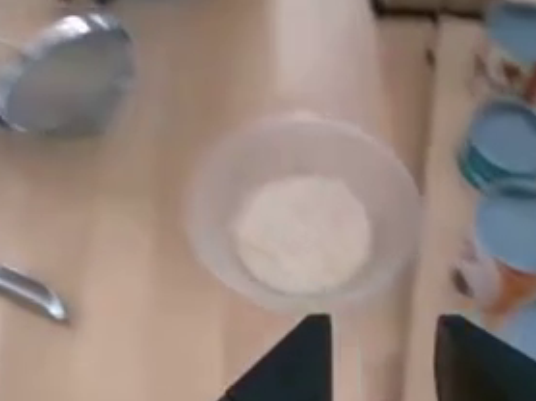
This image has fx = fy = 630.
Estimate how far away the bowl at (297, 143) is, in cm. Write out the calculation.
True span ≈ 15.6 cm
Opposite edges: (187, 213), (419, 213)
Span in pixels = 419 − 187 = 232 px
Depth = focal length × true span / span in pixels = 630 × 15.6 / 232 = 42.4 cm
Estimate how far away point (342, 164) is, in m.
0.472
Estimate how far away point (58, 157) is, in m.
0.474
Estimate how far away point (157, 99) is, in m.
0.512
